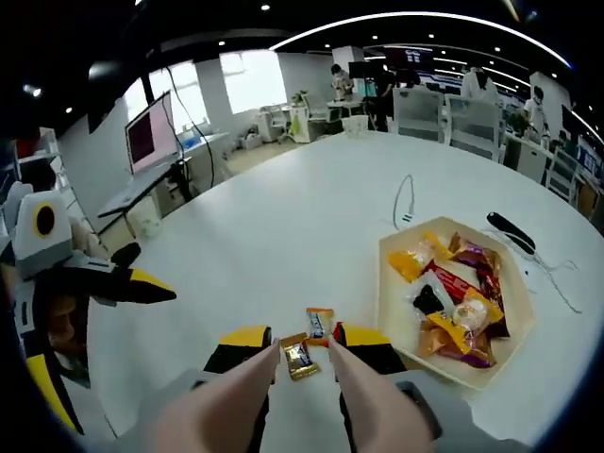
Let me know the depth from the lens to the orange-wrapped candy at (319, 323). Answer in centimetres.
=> 17.9 cm from the camera.
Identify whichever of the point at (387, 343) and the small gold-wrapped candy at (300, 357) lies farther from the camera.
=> The small gold-wrapped candy at (300, 357) is deeper.
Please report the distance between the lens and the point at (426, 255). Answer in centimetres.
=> I'd estimate 19.9 cm.
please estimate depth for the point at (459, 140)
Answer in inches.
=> About 42.7 in from the camera.
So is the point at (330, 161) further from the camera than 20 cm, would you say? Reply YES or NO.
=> YES.
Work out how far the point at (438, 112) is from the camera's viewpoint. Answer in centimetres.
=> 119.6 cm, roughly.
